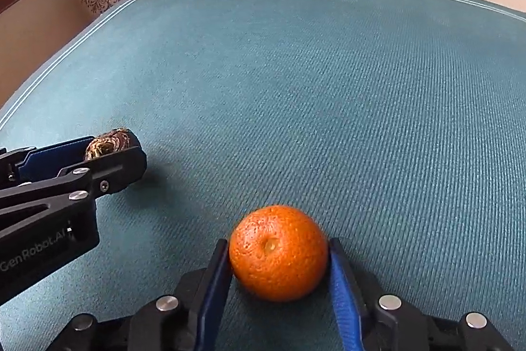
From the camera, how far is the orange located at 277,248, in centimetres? Around 9.8 centimetres.
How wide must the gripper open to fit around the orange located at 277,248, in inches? Around 1.4 inches, I'd say.
